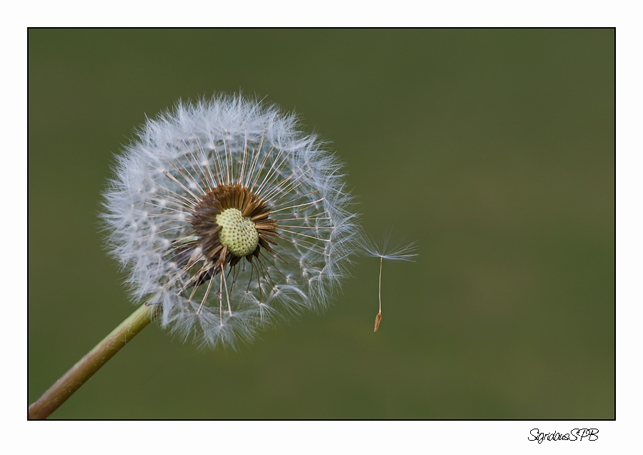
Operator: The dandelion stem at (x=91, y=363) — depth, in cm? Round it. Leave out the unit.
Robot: 11
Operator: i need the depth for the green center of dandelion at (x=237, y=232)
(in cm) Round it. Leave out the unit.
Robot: 12
